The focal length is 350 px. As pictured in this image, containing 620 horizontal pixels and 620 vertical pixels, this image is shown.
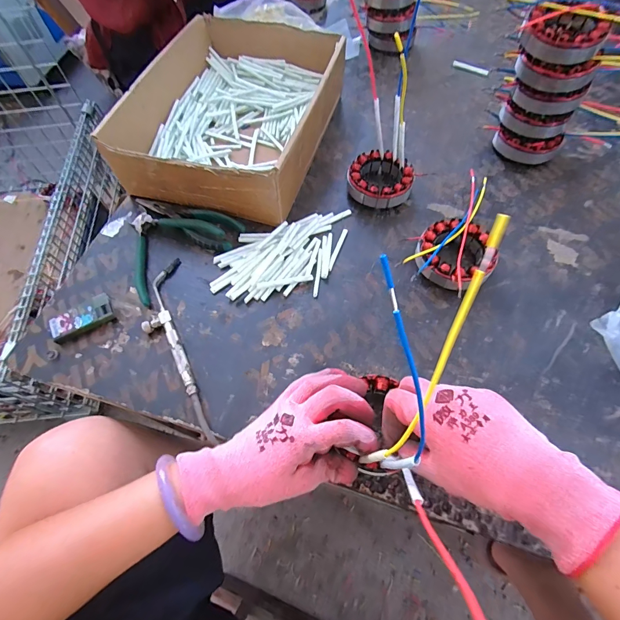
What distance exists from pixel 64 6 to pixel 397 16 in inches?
34.44

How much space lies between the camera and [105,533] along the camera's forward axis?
25.2 centimetres

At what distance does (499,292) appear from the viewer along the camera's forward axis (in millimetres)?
411

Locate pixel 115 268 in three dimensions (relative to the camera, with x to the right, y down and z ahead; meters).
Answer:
(-0.245, -0.051, 0.442)

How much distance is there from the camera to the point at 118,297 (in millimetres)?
422

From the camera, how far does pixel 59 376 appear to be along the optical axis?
1.228 ft

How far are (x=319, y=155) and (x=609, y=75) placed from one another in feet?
1.730

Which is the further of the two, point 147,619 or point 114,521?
point 147,619

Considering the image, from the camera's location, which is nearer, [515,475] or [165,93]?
[515,475]

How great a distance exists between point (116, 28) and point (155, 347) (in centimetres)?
80.4

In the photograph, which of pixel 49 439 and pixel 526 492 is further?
pixel 49 439

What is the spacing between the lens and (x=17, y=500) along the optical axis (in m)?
0.275

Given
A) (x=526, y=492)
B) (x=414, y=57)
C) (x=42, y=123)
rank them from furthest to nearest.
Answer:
(x=42, y=123), (x=414, y=57), (x=526, y=492)

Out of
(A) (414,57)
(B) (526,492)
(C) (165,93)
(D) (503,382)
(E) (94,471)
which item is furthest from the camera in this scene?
(A) (414,57)

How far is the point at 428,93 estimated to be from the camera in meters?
0.603

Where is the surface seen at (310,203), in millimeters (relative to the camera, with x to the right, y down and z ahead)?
(0, -144, 481)

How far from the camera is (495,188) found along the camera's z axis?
1.611ft

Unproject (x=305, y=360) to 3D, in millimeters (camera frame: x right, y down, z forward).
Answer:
(-5, 55, 379)

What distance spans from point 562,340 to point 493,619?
2.189 ft

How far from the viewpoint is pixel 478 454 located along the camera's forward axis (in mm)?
220

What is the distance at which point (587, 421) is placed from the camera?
33.9cm

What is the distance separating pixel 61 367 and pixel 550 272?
0.570 metres

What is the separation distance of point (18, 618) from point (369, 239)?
1.488ft
